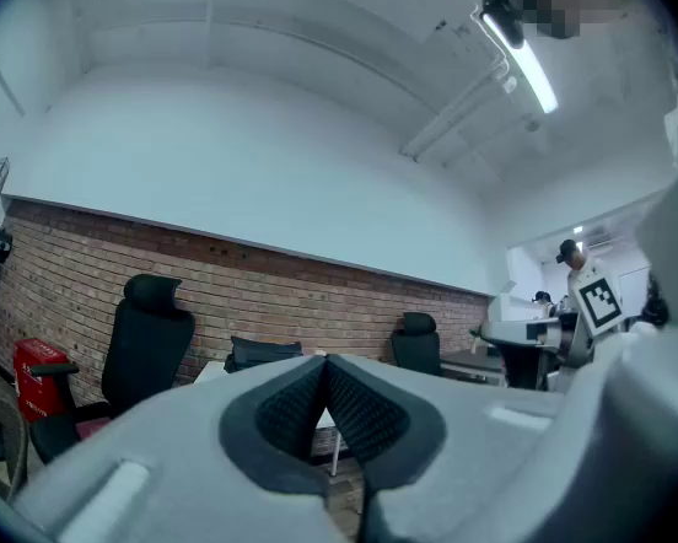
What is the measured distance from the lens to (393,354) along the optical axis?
1372 mm

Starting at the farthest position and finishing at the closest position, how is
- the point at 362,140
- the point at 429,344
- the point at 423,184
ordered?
the point at 423,184, the point at 362,140, the point at 429,344

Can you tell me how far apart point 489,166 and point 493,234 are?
101.5 centimetres

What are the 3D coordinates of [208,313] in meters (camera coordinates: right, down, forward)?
(-0.712, 0.237, 0.867)

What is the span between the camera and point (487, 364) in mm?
1150

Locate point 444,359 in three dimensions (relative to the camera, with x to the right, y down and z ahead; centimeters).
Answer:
(90.3, 75.0, 140.1)

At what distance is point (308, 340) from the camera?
3.604 ft

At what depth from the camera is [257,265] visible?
103.9 centimetres

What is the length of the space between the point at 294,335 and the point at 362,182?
4.015ft

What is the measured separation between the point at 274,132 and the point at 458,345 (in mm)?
2648

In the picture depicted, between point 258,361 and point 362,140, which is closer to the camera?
point 258,361

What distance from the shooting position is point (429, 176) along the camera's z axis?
1.88 meters

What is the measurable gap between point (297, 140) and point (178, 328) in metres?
1.39

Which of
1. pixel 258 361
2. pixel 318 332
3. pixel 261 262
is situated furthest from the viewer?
pixel 318 332

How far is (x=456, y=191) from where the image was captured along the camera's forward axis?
215.6cm

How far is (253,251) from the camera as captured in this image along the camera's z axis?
41.10 inches

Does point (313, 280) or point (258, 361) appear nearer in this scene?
point (258, 361)

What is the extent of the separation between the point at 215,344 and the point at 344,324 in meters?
0.80

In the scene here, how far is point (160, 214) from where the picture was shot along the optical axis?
706 millimetres

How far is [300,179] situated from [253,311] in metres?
0.88

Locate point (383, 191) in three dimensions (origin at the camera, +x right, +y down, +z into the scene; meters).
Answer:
(0.380, -0.671, 1.459)

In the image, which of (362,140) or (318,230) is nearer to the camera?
(318,230)

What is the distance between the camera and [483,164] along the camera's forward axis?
2.04 metres
